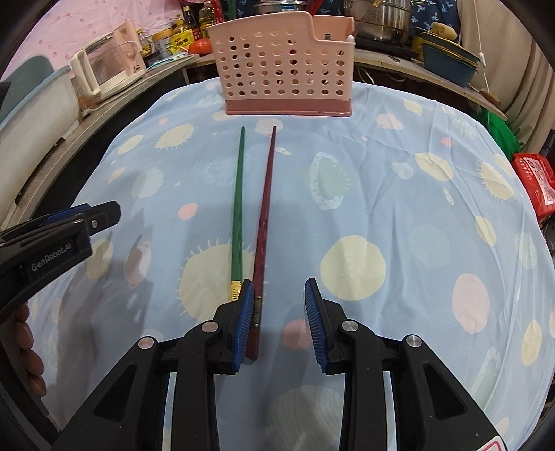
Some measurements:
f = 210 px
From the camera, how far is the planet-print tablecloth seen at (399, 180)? 6.9 in
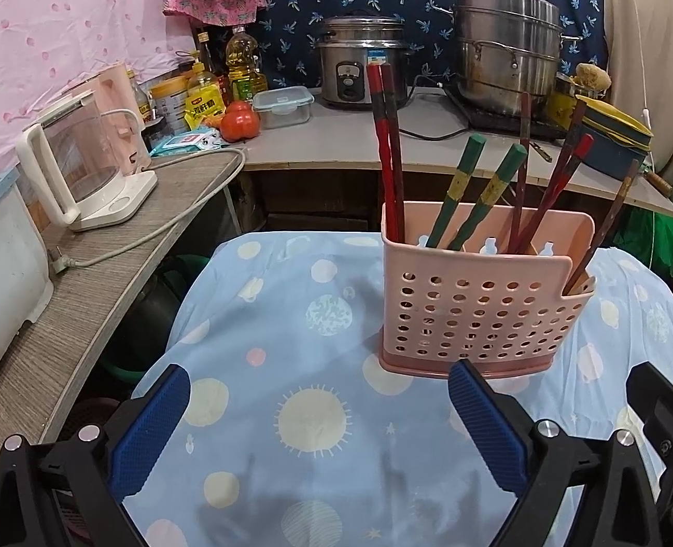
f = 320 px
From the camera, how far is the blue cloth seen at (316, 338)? 12.7 in
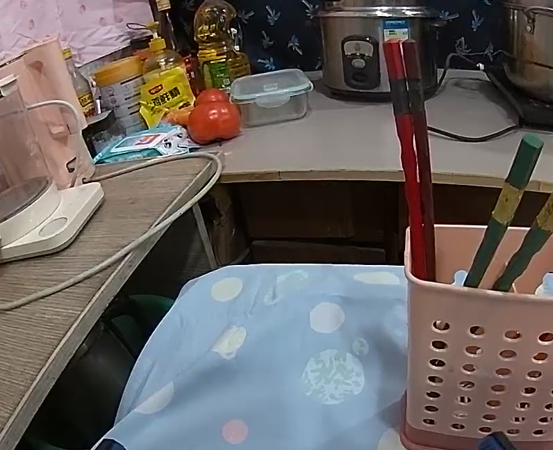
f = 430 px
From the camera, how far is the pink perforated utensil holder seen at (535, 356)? 7.3 in
